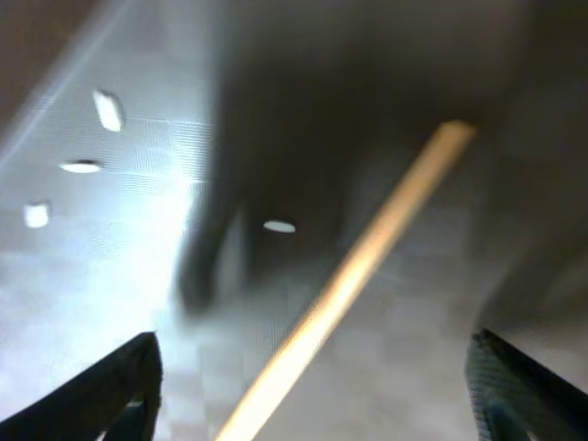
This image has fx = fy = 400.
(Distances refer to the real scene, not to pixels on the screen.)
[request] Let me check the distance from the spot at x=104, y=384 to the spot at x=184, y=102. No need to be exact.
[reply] about 0.05 metres
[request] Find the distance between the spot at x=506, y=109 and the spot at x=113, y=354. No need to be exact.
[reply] about 0.09 metres
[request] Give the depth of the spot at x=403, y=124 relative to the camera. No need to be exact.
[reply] about 0.08 metres
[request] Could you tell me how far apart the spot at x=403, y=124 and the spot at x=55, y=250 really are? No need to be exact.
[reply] about 0.09 metres
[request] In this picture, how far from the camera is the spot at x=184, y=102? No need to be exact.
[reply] about 0.08 metres
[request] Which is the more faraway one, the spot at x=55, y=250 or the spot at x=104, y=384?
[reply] the spot at x=55, y=250
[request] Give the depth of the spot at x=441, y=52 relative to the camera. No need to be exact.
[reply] about 0.07 metres
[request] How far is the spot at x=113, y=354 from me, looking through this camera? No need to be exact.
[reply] about 0.08 metres
